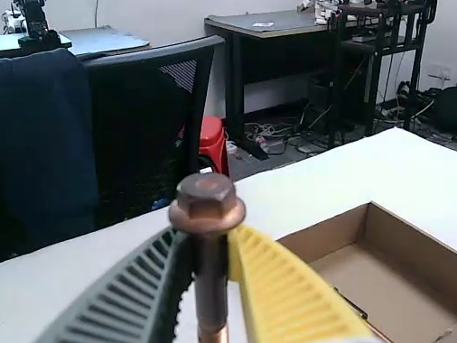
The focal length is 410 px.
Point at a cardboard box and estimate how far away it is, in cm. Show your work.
Pixel: (433, 301)
Edge pixels: (367, 314), (419, 229)
Size in the image = √((419 − 367)² + (314 − 229)²) = 100 px
Real size ≈ 10.3 cm
Depth = focal length × real size / size in the image = 410 × 10.3 / 100 = 42.2 cm
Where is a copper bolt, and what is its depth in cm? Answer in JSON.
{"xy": [206, 210], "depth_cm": 11.0}
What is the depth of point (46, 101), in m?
0.485
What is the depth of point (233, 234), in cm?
11.7
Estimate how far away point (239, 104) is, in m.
2.711
